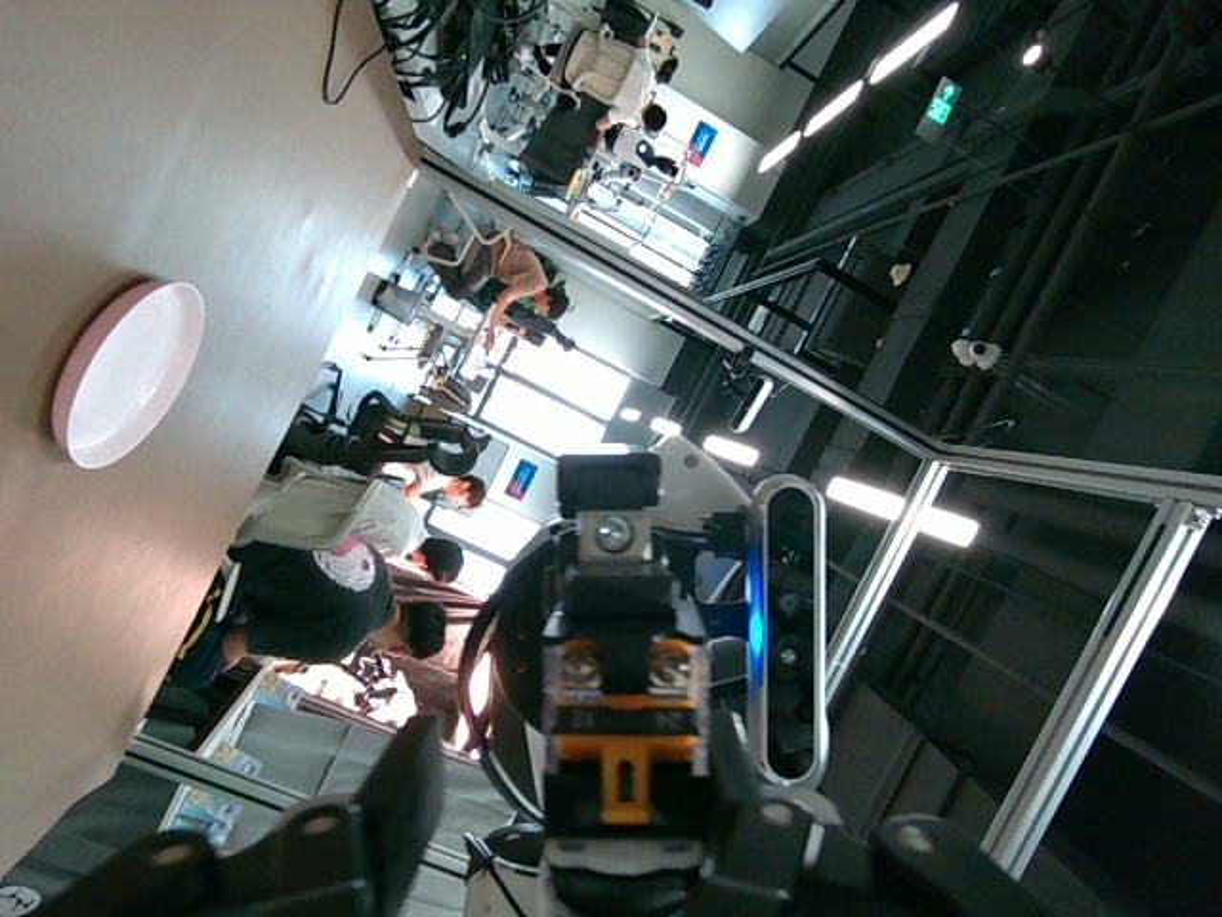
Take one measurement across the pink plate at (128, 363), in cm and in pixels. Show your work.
Actual size ≈ 18.1 cm
Opposite edges: (69, 456), (184, 283)
Apparent size = √((184 - 69)² + (456 - 283)²) = 208 px
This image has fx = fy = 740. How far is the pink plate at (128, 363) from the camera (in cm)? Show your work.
Depth = focal length · actual size / apparent size = 740 · 18.1 / 208 = 64.4 cm
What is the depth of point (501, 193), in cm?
142.4
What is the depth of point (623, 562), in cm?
14.8
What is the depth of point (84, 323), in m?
0.58
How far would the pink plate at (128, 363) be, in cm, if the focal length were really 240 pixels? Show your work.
Depth = focal length · actual size / apparent size = 240 · 18.1 / 208 = 20.9 cm
